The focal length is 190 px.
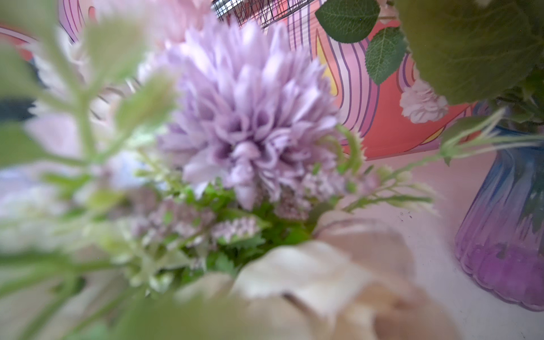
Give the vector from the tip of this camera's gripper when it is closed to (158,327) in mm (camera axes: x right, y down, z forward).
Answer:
(-27, -9, -42)

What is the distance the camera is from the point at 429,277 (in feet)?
0.899

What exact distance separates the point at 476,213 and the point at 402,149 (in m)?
0.321

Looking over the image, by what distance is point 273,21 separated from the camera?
1.478 feet

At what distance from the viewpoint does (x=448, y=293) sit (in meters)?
0.254

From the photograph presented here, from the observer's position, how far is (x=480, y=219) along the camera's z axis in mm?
221

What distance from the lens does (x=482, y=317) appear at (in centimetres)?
22.6

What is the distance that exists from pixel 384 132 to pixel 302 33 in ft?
1.028

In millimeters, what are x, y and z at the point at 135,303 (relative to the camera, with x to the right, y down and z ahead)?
(-42, 42, 63)

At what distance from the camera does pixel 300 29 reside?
443 millimetres

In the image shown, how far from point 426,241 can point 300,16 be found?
0.486 metres

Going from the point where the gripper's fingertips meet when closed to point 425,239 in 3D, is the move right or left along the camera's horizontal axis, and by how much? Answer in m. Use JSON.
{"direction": "right", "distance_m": 0.272}

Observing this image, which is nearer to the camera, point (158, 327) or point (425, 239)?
point (158, 327)

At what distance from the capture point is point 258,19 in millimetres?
457

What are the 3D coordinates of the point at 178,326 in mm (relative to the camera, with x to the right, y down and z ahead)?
(-23, 41, 53)

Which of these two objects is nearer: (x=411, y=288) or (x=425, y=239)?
(x=411, y=288)

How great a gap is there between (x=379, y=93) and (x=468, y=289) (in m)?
0.383

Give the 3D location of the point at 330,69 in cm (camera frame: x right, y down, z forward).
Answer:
(17.0, -23.0, 46.7)

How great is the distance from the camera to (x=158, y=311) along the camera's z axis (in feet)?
0.184

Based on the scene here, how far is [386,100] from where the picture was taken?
461mm

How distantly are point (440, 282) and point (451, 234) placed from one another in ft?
0.272

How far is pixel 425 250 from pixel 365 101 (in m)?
0.331

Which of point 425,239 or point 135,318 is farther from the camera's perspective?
point 425,239

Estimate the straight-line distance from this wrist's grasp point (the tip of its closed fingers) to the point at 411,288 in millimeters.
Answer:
61
